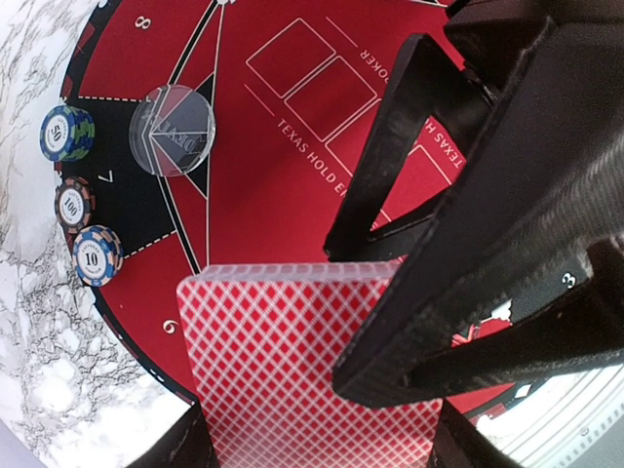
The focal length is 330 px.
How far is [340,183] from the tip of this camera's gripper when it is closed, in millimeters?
136

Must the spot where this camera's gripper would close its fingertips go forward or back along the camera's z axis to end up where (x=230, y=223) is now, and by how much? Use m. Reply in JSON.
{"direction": "forward", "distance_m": 0.111}

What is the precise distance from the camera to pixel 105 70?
186mm

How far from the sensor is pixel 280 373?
7.1cm

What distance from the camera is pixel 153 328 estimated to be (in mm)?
221

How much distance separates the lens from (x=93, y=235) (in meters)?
0.192

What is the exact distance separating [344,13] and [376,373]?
0.206 m

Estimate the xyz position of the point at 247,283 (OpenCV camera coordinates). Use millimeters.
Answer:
(-15, 9, 67)

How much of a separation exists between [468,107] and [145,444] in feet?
1.188

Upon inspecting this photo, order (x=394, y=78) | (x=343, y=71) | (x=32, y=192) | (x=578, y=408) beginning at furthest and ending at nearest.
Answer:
(x=578, y=408) > (x=32, y=192) > (x=343, y=71) > (x=394, y=78)

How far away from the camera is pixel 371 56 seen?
0.592 feet

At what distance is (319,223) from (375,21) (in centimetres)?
13.6

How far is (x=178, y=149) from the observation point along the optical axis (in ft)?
0.624

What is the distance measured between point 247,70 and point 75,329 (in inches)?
10.01

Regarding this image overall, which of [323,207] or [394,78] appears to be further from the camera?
[323,207]

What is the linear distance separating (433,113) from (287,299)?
6.8 centimetres

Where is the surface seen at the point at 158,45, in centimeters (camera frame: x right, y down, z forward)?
(-11.0, -13.5, 18.2)

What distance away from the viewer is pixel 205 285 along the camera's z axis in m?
0.068

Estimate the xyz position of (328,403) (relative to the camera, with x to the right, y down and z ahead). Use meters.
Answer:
(0.002, 0.039, 0.072)

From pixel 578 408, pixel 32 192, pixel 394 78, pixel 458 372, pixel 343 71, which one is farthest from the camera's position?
pixel 578 408

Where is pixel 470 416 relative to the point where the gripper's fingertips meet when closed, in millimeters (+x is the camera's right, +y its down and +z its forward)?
(126, 93, 135)

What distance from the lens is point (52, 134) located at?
172 millimetres

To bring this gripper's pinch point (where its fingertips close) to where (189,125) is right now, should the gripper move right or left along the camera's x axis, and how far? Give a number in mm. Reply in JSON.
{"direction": "left", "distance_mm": 82}

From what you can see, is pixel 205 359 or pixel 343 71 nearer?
pixel 205 359

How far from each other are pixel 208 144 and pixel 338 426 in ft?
0.574

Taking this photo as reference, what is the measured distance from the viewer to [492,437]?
0.769 ft
